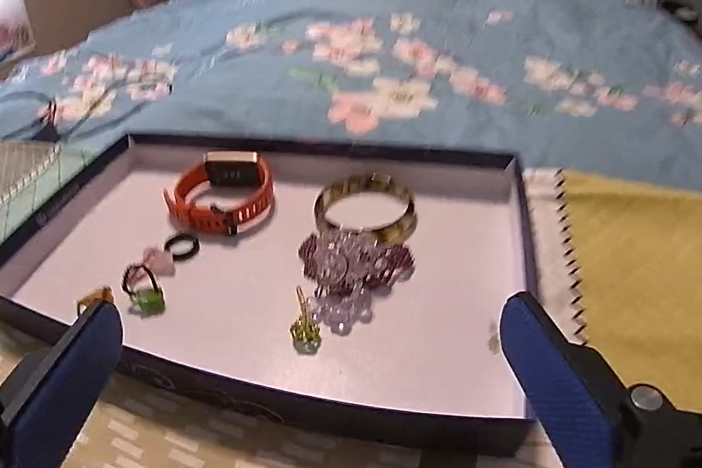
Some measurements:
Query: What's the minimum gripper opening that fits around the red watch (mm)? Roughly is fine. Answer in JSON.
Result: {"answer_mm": 71}
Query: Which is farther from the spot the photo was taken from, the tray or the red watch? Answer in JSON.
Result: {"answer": "red watch"}
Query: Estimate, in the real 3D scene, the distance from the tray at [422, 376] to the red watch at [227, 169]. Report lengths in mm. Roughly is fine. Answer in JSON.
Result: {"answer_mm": 194}
